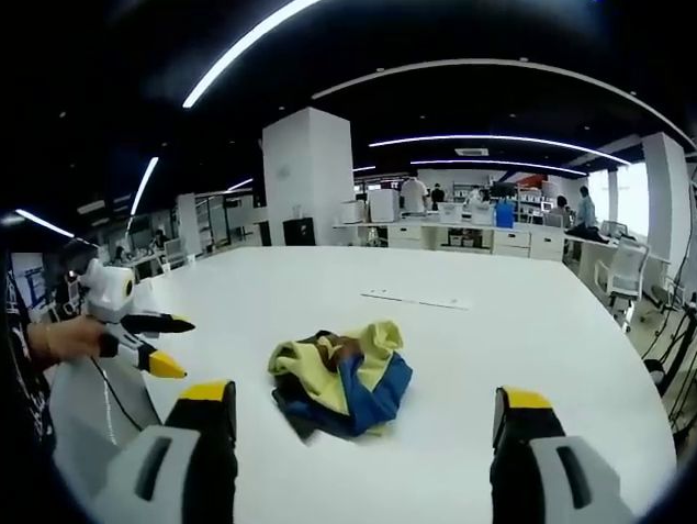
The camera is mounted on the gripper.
I need to know if the point at (298, 169) is closer than 2 meters to the camera. Reply YES or NO.
=> NO
In terms of distance to the camera, which is greater: the point at (177, 230) or the point at (363, 285)?
=> The point at (177, 230)
What's the distance from my viewpoint to the point at (232, 190)?
=> About 5.83 meters
Which is further into the scene, the point at (484, 173) or the point at (213, 374)?
=> The point at (484, 173)
Quick one: depth of the point at (472, 174)?
=> About 5.36 meters
Please estimate how far the point at (472, 174) lies from the point at (232, 190).
=> About 6.69 meters
